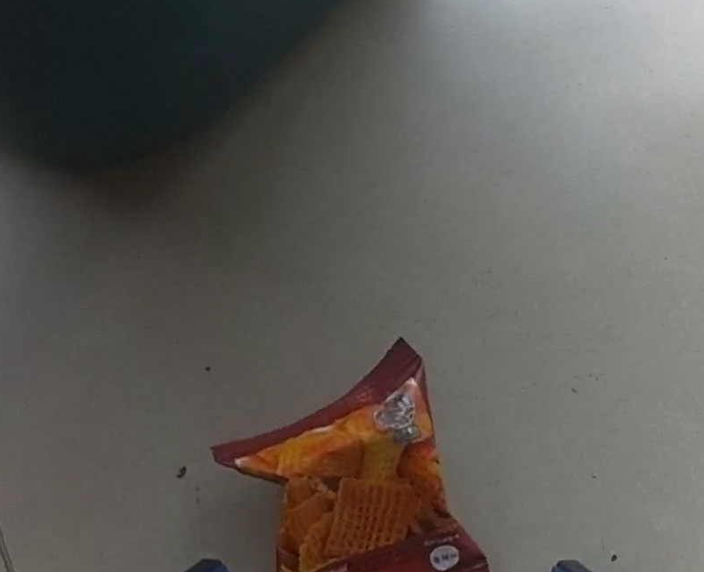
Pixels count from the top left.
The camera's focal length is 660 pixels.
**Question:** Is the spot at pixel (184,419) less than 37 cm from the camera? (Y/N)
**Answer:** Y

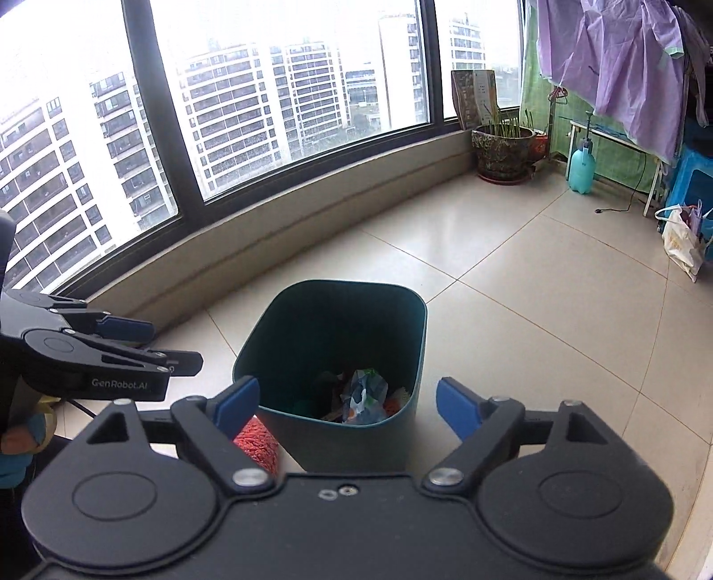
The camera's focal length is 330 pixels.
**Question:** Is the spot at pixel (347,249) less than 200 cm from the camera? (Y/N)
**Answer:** Y

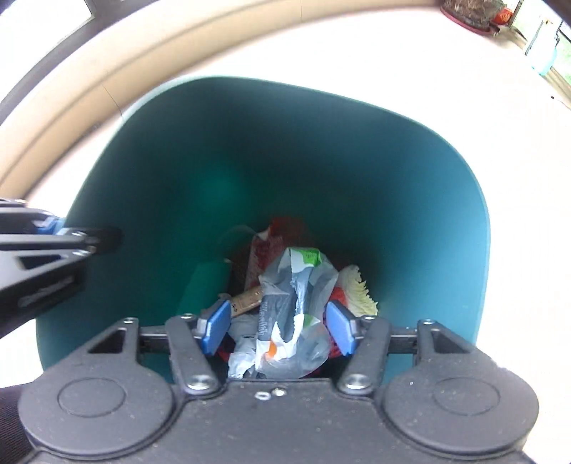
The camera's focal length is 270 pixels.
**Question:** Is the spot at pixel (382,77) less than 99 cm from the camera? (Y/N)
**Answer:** Y

